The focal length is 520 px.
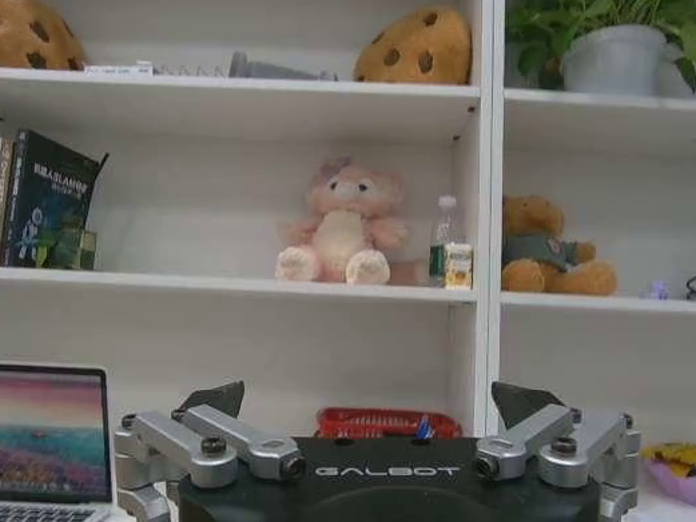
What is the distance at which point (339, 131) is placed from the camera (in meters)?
1.057

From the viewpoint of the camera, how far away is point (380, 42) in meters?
1.058

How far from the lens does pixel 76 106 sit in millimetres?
990

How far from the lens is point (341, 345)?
106.9 cm

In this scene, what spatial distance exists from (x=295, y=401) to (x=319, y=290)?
1.058ft

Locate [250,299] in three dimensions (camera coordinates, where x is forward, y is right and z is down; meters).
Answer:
(1.078, -0.202, 0.081)

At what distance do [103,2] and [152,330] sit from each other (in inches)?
28.97

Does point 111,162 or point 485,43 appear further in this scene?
point 111,162

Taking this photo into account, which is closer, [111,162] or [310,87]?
[310,87]

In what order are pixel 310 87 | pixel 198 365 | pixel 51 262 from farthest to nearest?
pixel 198 365 → pixel 51 262 → pixel 310 87

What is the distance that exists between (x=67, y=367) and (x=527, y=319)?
84.0 centimetres

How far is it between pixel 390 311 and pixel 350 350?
11.4 cm

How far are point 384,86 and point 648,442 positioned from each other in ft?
2.868

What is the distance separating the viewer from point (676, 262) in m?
1.093

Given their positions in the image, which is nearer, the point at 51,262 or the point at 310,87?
the point at 310,87

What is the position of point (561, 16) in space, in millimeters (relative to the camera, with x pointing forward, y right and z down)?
(929, 378, -433)

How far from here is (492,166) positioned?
873mm

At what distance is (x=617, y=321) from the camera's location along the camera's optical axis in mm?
1078

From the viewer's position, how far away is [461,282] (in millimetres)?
879

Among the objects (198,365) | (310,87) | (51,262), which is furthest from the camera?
(198,365)

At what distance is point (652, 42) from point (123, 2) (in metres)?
1.072

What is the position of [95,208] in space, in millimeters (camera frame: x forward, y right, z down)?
(1104, -537, -111)

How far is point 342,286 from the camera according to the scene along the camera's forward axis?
844 mm
